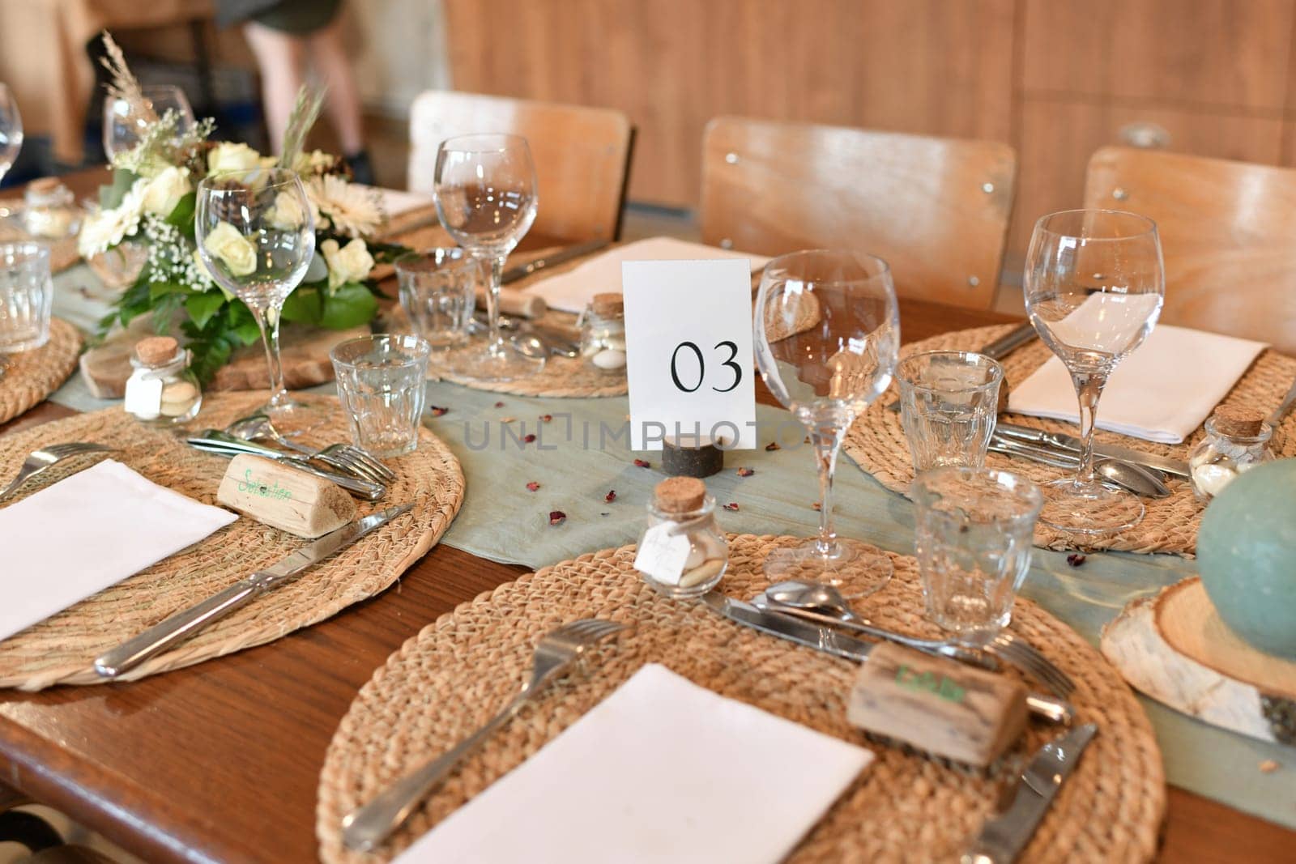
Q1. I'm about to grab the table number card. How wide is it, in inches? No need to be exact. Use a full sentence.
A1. The width across the table number card works out to 5 in.

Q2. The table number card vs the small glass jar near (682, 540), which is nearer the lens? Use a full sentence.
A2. Depth-wise, of the table number card and the small glass jar near (682, 540), the nearer is the small glass jar.

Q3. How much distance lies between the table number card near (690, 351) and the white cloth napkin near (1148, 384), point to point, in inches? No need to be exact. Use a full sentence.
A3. The table number card near (690, 351) and the white cloth napkin near (1148, 384) are 14 in apart.

